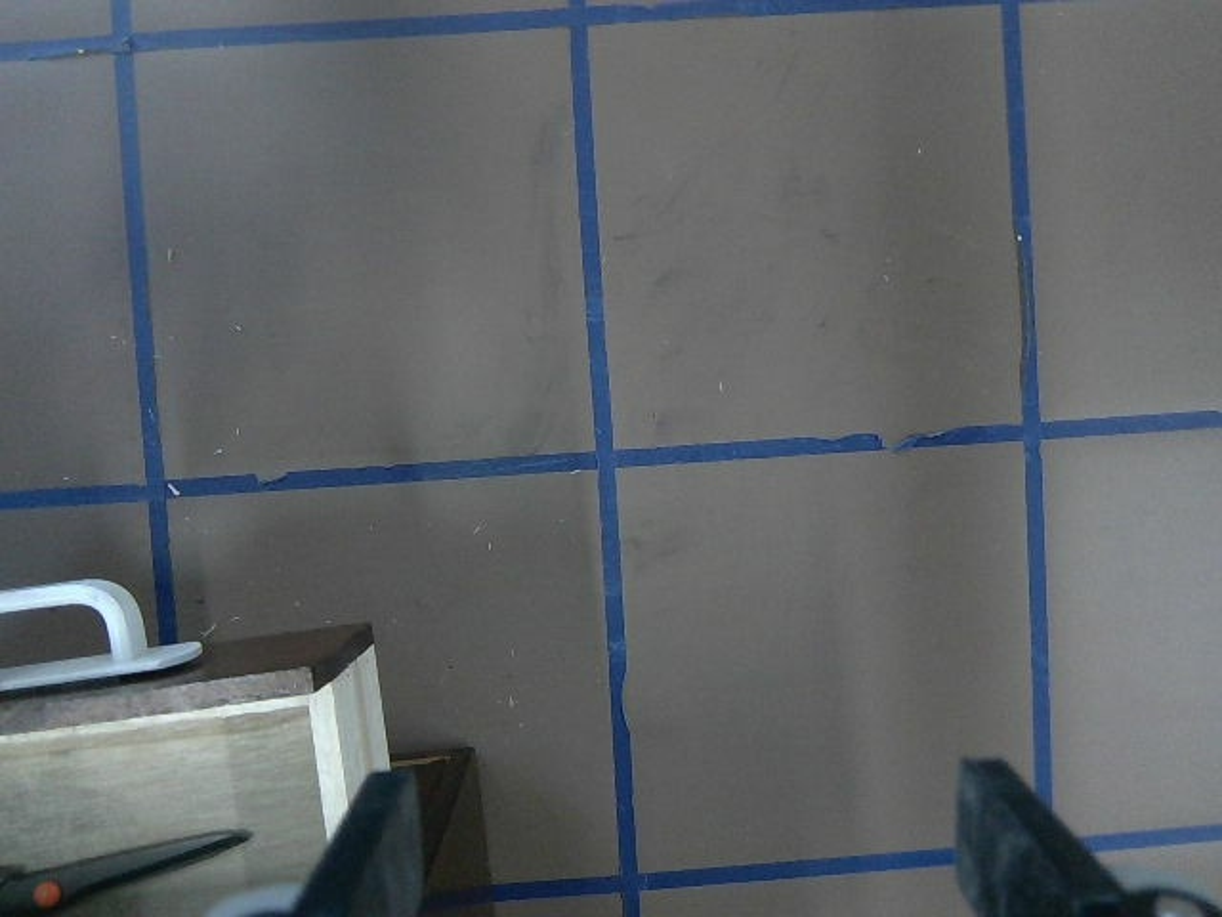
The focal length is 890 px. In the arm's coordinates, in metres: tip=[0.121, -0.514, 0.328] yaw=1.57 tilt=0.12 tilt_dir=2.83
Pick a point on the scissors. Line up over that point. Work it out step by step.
Scissors: at (44, 889)
Going straight down, the gripper lands at: (620, 575)
Offset right in the picture: about -0.227 m
Offset up in the picture: about -0.097 m
Picture right, in the arm's axes = (cos(yaw), sin(yaw)) = (cos(1.57), sin(1.57)) = (0.001, 1.000)
Picture up, in the arm's axes = (-sin(yaw), cos(yaw)) = (-1.000, 0.001)
Move = offset right * picture right + offset up * picture up = -0.227 * (0.001, 1.000) + (-0.097) * (-1.000, 0.001) = (0.097, -0.227) m
Target = tip + move = (0.121, -0.514) + (0.097, -0.227) = (0.218, -0.741) m
Length of the move = sqrt(0.097^2 + (-0.227)^2) = 0.247 m
Lined up before moving (within 0.02 m)? 0.247 >= 0.02, so no
